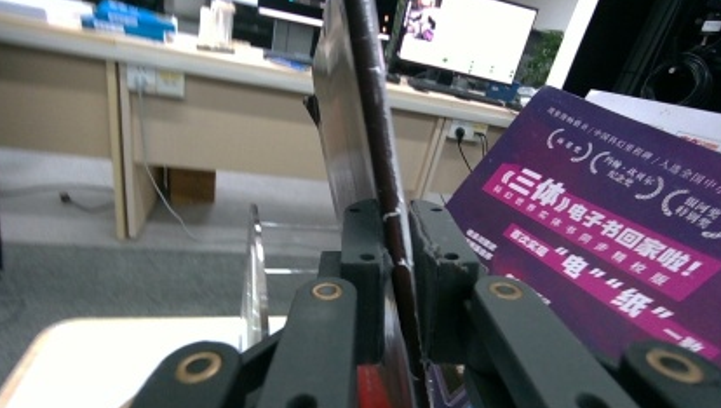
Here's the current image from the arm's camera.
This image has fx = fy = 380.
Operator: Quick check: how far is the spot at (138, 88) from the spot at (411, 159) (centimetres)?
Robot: It's about 105.0 centimetres.
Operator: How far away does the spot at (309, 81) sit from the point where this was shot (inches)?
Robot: Maybe 52.7 inches.
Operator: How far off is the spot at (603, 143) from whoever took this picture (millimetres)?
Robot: Roughly 214 millimetres.
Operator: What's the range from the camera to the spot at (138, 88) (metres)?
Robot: The depth is 1.244 metres.
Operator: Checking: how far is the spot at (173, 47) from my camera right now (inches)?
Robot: 49.4 inches, roughly.
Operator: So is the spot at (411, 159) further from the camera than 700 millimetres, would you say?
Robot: yes
